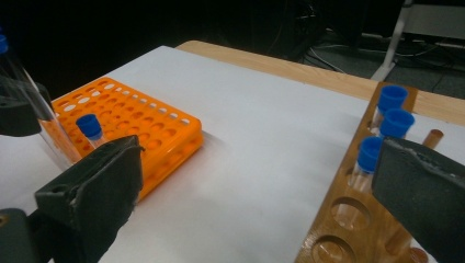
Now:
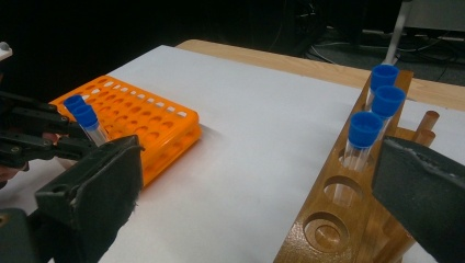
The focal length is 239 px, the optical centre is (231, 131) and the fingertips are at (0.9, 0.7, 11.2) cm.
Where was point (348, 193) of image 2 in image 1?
[355, 215]
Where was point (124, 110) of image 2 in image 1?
[126, 115]
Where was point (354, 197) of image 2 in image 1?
[362, 221]
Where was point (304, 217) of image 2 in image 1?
[312, 239]
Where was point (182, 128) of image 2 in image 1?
[185, 136]
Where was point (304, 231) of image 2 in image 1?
[312, 255]
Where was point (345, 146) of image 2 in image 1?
[352, 167]
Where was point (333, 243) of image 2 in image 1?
out of view
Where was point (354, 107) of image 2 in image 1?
[361, 124]
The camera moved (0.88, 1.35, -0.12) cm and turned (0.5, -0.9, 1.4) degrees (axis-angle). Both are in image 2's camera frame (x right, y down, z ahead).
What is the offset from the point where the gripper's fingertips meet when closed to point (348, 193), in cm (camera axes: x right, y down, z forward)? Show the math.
Match in image 1: (355, 215)
Lens distortion: small
With the camera's turn undone = (355, 215) rotated by (-0.5, 0.9, -1.4) degrees = (362, 215)
Parallax in y = 215 - 193 = 22 px
Pixels from centre = 215 - 131 = 84 px
Depth = (focal length × move down - pixels from centre × move ahead) / parallax = (239 × 1.35 - 84 × (-0.12)) / 22 = (322.65 - (-10.08)) / 22 = 332.73 / 22 = 15.1 cm
Right of the camera = (x - centre x) × depth / focal length = (348 - 231) × 15.1 / 239 = 7.4 cm
Down from the camera = (y - centre y) × depth / focal length = (193 - 131) × 15.1 / 239 = 3.9 cm
Offset = (right, down, depth) - fingertips = (7.4, 3.9, 15.1) - (0.9, 0.7, 11.2) = (6.5, 3.2, 3.9) cm
Between the fingers? no
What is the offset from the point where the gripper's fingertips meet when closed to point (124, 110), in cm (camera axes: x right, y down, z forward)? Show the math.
Match in image 1: (126, 115)
Lens distortion: small
With the camera's turn undone = (126, 115) rotated by (-0.5, 0.9, -1.4) degrees = (130, 120)
Parallax in y = 120 - 110 = 10 px
Pixels from centre = 120 - 131 = -11 px
Depth = (focal length × move down - pixels from centre × move ahead) / parallax = (239 × 1.35 - (-11) × (-0.12)) / 10 = (322.65 - 1.32) / 10 = 321.33 / 10 = 32.1 cm
Right of the camera ≈ -14.6 cm
Down from the camera ≈ -2.8 cm
Offset = (right, down, depth) - fingertips = (-14.6, -2.8, 32.1) - (0.9, 0.7, 11.2) = (-15.5, -3.5, 20.9) cm
Between the fingers? no
